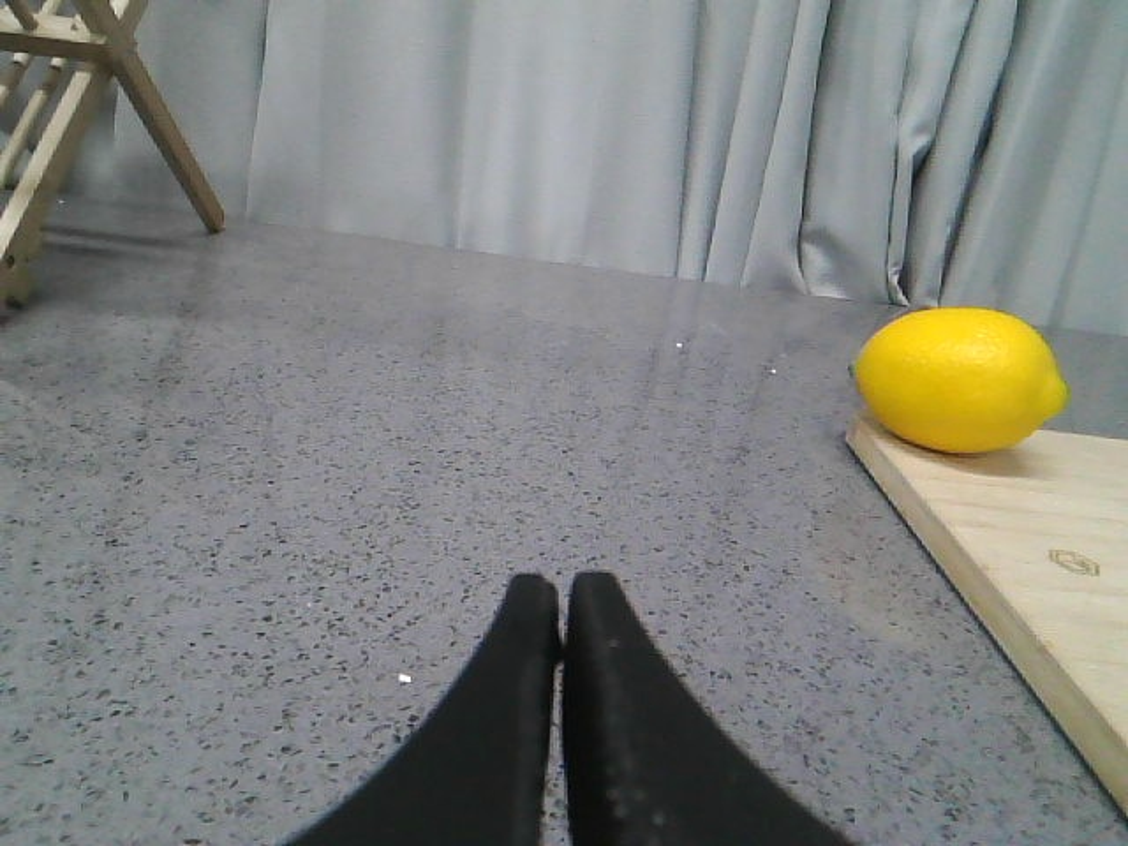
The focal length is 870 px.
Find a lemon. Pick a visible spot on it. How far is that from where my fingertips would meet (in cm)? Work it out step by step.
Where the fingertips would meet: at (562, 635), depth ≈ 11.6 cm
Lemon: at (954, 378), depth ≈ 37.8 cm
Forward = object depth - fingertip depth = 37.8 - 11.6 = 26.2 cm
Right of the fingertips ≈ 16.9 cm
Down from the fingertips ≈ -3.7 cm
Straight-line distance = √(forward² + right² + down²) = √(26.2² + 16.9² + (-3.7)²) = 31.4 cm
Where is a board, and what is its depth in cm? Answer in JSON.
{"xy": [1024, 524], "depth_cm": 34.9}
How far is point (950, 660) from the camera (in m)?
0.288
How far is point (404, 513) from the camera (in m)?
0.333
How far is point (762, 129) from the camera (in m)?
0.728
